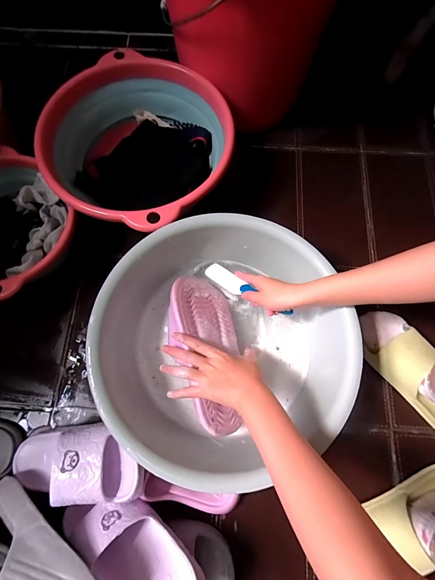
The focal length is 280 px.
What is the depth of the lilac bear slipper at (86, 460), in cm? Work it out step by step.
Opposite edges: (15, 477), (143, 469)
Actual size across the view ≈ 19.3 cm
Apparent size = √((143 − 15)² + (477 − 469)²) = 128 px
Distance from the camera = focal length × actual size / apparent size = 280 × 19.3 / 128 = 42.2 cm
